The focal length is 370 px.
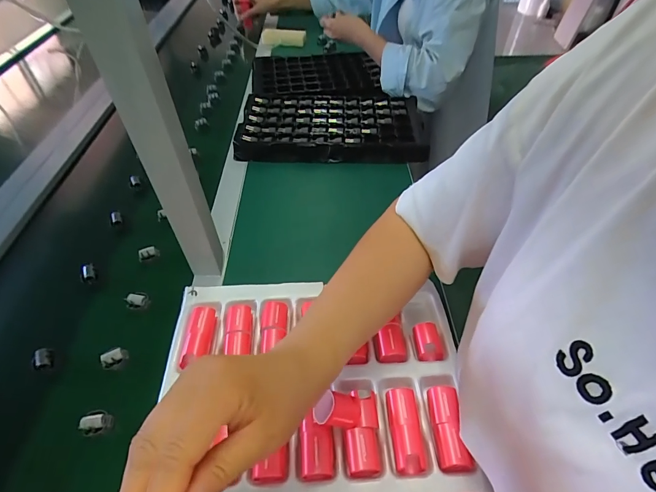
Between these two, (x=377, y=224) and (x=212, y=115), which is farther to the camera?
(x=212, y=115)

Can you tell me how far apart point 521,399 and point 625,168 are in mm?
149

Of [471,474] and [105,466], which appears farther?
[105,466]

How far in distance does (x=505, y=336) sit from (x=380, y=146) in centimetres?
49.7

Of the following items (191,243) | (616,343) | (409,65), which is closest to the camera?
(616,343)

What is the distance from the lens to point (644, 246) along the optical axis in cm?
19.3

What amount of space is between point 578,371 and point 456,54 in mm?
733

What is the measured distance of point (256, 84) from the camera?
92.7cm

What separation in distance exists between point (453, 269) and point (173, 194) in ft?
1.003

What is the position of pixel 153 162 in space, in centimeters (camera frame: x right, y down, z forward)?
(-17.4, -8.3, 36.7)

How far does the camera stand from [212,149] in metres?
0.824

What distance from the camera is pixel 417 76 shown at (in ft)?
2.558

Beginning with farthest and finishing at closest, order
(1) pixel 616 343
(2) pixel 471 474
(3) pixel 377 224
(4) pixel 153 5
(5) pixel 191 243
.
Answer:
1. (4) pixel 153 5
2. (5) pixel 191 243
3. (3) pixel 377 224
4. (2) pixel 471 474
5. (1) pixel 616 343

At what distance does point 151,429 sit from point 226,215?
594 mm

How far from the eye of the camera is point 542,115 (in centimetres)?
25.2

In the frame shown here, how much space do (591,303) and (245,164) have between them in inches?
23.40

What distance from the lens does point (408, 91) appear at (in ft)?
2.602

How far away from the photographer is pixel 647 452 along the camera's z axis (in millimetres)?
178

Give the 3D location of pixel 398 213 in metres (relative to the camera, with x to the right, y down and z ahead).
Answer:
(0.077, -0.036, 0.401)

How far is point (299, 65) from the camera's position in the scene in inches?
36.39

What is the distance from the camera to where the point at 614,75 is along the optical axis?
0.217 metres

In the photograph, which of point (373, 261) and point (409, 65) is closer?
point (373, 261)

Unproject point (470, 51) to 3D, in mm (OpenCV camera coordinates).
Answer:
(298, -406, 769)
